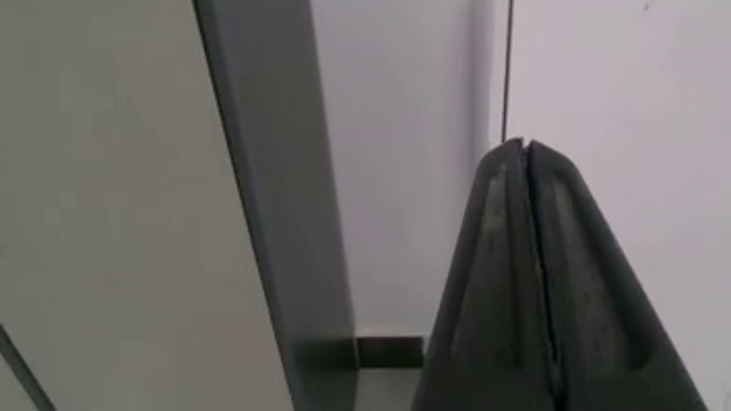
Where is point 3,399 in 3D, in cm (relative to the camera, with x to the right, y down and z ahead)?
(-33.5, 18.1, 69.5)

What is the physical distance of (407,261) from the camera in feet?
3.013

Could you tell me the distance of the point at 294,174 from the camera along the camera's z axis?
2.054 feet

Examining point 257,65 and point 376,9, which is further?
point 376,9

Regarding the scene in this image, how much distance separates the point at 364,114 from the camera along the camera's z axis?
0.775m

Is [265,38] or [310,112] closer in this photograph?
[265,38]

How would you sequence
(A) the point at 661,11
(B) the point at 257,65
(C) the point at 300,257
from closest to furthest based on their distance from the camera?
(A) the point at 661,11 < (B) the point at 257,65 < (C) the point at 300,257

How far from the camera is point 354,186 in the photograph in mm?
842

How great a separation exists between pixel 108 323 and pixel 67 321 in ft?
0.111

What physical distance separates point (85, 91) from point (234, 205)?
0.389 ft

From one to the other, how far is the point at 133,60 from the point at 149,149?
0.217ft

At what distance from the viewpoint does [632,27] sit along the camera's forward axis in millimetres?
392

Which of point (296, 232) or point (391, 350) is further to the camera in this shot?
point (391, 350)

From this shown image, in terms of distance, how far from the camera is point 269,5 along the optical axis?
1.733ft

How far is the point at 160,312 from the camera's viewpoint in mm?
590

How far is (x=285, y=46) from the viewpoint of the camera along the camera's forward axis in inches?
22.89

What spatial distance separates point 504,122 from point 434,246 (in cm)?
46.5

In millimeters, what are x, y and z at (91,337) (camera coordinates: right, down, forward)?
(-230, 112, 622)

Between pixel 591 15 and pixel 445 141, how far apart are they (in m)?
0.401

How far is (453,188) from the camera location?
0.831 metres

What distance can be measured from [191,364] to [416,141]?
1.116 ft

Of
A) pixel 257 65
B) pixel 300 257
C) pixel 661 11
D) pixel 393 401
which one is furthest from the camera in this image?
pixel 393 401

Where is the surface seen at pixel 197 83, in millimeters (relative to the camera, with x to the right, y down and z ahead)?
(-103, -76, 443)
